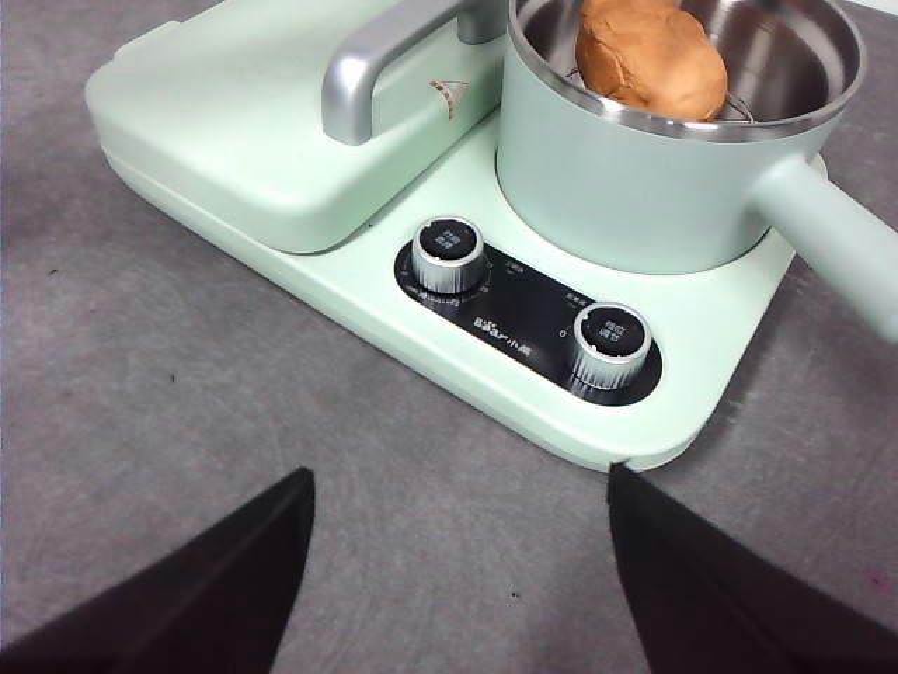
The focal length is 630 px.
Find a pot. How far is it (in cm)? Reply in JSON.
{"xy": [637, 190], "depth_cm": 27.1}
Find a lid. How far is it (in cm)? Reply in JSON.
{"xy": [206, 104], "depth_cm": 31.6}
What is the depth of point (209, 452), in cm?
30.3
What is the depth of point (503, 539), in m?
0.29
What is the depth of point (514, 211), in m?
0.33
